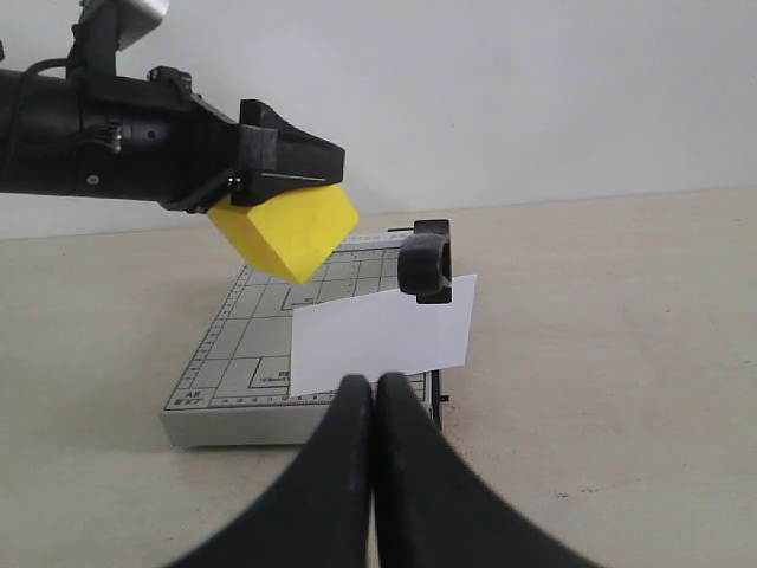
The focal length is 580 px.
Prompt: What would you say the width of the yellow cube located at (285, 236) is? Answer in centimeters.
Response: Close to 4.8 centimeters.

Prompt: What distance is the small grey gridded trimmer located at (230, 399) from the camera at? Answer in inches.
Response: The depth is 15.2 inches.

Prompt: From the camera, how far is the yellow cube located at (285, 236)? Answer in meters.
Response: Around 0.317 meters.

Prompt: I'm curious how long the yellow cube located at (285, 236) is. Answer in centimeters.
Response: It comes to about 6.8 centimeters.

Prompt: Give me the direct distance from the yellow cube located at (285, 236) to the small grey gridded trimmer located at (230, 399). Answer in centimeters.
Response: Best guess: 13.5 centimeters.

